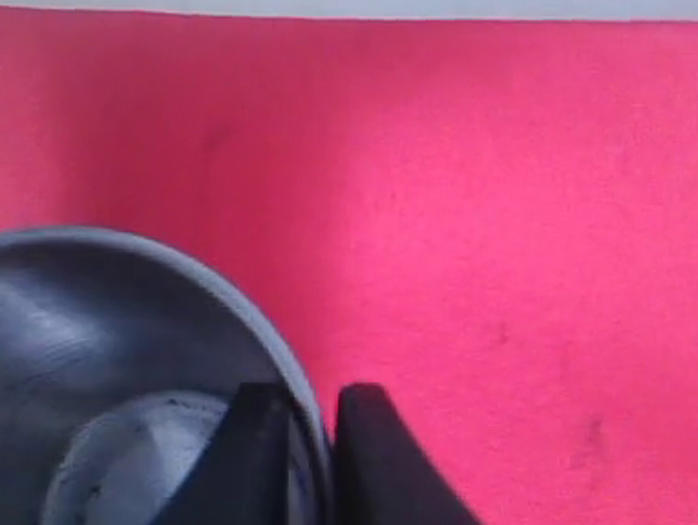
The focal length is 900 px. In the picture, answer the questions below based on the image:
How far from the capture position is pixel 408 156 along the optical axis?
210 mm

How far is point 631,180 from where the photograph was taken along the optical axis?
210mm

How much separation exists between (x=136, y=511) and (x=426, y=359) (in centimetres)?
7.2

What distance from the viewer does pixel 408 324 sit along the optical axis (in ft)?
0.66

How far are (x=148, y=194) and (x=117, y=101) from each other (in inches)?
0.97

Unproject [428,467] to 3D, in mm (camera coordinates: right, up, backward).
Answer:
(8, -21, -97)

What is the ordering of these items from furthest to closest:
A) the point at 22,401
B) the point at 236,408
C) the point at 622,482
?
the point at 622,482, the point at 22,401, the point at 236,408

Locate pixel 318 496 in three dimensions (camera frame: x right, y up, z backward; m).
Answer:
(-0.003, -0.025, -0.100)

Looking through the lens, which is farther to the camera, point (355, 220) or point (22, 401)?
point (355, 220)

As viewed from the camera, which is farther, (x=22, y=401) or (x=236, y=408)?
(x=22, y=401)

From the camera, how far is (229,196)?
207 millimetres

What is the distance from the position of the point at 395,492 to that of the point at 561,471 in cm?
11.2

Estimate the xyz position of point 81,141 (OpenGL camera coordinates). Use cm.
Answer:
(-6.3, 2.8, -20.8)

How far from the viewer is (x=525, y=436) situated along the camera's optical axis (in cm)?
19.5

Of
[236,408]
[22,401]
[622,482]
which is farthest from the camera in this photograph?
[622,482]

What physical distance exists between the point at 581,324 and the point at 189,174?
0.10m

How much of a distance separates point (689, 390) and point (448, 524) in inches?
5.10

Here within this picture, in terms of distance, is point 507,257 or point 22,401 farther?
point 507,257

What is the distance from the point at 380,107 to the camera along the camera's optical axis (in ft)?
0.69

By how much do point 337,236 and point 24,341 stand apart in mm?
85

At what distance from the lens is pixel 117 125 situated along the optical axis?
0.687 feet

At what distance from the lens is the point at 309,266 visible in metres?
0.20

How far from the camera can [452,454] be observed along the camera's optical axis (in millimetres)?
194
